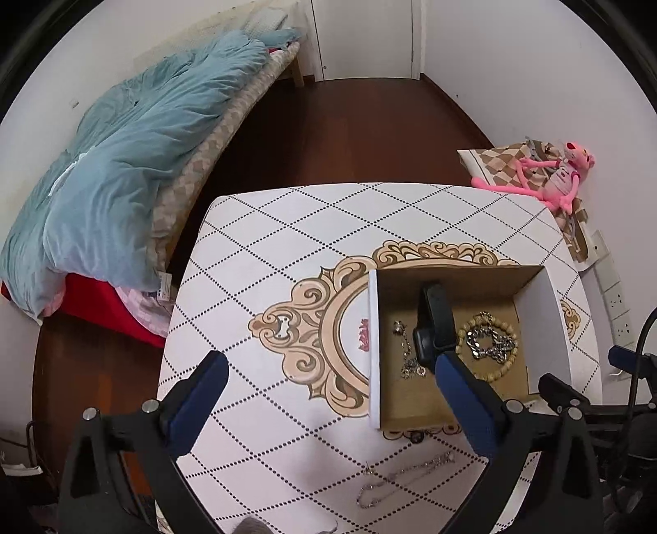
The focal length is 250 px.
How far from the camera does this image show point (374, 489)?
16.9 centimetres

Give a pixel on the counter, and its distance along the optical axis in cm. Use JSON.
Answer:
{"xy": [288, 230], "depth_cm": 31.8}

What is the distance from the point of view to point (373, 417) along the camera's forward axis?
5.72 inches

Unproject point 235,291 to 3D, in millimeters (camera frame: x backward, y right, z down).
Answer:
(-284, -111, 14)

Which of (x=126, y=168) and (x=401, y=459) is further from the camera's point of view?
(x=126, y=168)

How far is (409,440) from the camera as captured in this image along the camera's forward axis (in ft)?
0.620

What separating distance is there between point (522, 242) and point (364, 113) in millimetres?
1446

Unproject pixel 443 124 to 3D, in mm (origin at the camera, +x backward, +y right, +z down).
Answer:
(-1218, 695, -949)

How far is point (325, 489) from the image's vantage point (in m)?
0.176

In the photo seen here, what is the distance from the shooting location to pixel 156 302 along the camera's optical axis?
0.368m

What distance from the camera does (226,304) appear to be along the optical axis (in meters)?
0.276

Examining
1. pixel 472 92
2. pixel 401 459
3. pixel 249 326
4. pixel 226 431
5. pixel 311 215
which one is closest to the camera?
pixel 401 459

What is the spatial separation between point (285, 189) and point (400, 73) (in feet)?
7.312

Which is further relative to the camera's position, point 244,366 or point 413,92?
point 413,92

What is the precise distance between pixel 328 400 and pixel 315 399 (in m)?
0.012

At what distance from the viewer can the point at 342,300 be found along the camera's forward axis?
0.869 ft

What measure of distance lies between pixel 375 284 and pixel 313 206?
0.187 m

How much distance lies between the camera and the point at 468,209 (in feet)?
1.006
